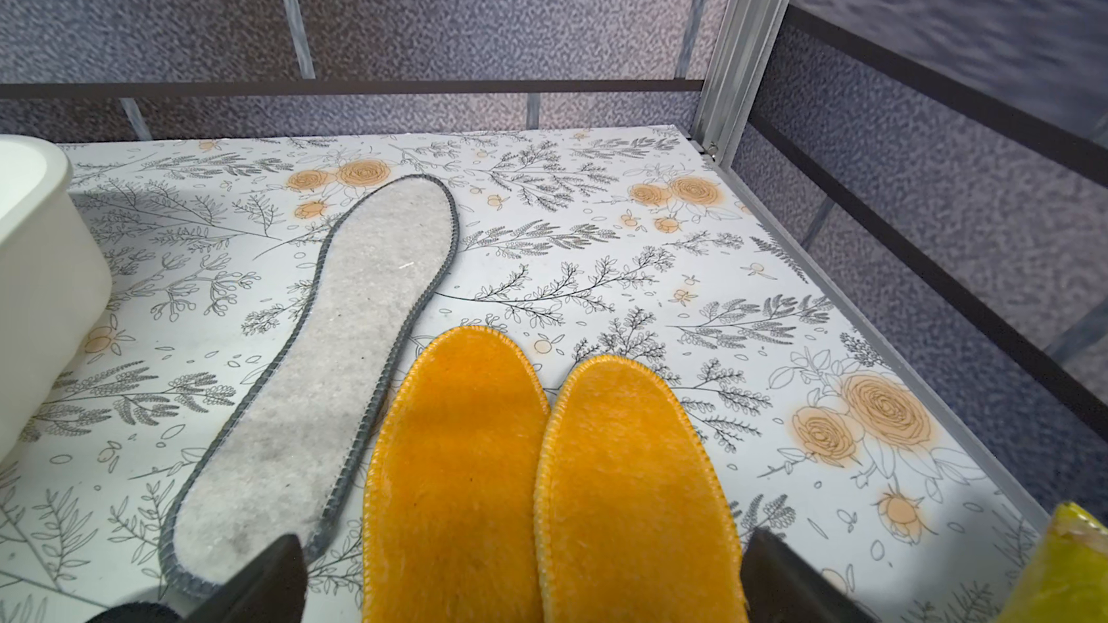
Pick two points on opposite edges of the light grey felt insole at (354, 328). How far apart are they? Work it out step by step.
Physical size ≈ 24.3 cm
Edge pixels: (211, 581), (437, 184)
Size in pixels = √((437 − 211)² + (581 − 184)²) = 457 px
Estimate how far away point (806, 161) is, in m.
0.370
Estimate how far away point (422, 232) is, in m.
0.283
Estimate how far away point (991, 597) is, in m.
0.157
